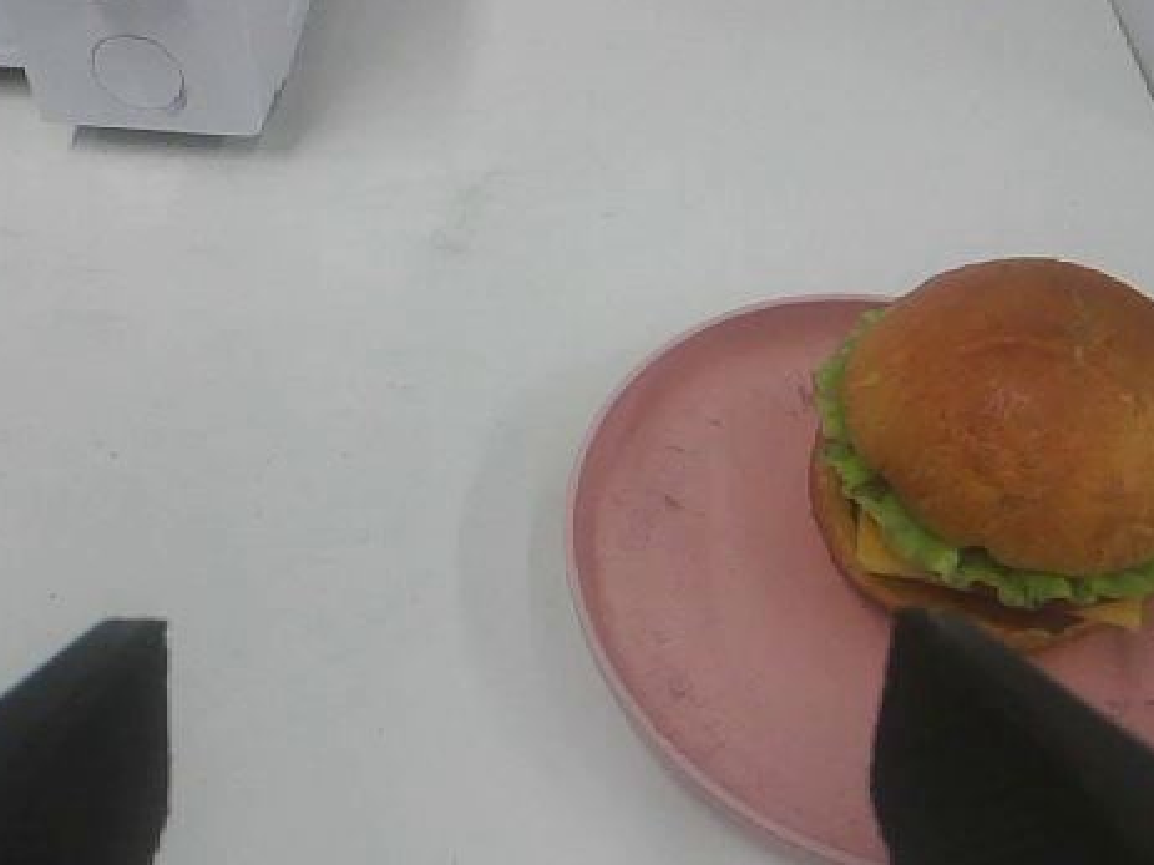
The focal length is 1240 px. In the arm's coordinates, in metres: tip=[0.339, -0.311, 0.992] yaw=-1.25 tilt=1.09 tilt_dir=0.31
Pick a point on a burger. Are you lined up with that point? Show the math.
Burger: pixel (1025, 454)
Where the gripper would land if lowered straight down: below the picture
Offset right in the picture ≈ 0.138 m
Offset up in the picture ≈ 0.147 m
Picture right, in the arm's axes = (cos(yaw), sin(yaw)) = (cos(-1.25), sin(-1.25)) = (0.315, -0.949)
Picture up, in the arm's axes = (-sin(yaw), cos(yaw)) = (0.949, 0.315)
Move = offset right × picture right + offset up × picture up = 0.138 × (0.315, -0.949) + 0.147 × (0.949, 0.315) = (0.183, -0.085) m
Goal = tip + move = (0.339, -0.311) + (0.183, -0.085) = (0.522, -0.396) m
Distance to move = √(0.183² + (-0.085)²) = 0.202 m
Lined up (within 0.02 m)? 0.202 ≥ 0.02, so no
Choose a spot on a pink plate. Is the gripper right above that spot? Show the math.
Pink plate: pixel (726, 602)
Where the gripper would land if lowered straight down: below the picture
Offset right in the picture ≈ 0.074 m
Offset up in the picture ≈ 0.152 m
Picture right, in the arm's axes = (cos(yaw), sin(yaw)) = (cos(-1.25), sin(-1.25)) = (0.315, -0.949)
Picture up, in the arm's axes = (-sin(yaw), cos(yaw)) = (0.949, 0.315)
Move = offset right × picture right + offset up × picture up = 0.074 × (0.315, -0.949) + 0.152 × (0.949, 0.315) = (0.168, -0.022) m
Goal = tip + move = (0.339, -0.311) + (0.168, -0.022) = (0.507, -0.333) m
Distance to move = √(0.168² + (-0.022)²) = 0.169 m
Lined up (within 0.02 m)? 0.169 ≥ 0.02, so no
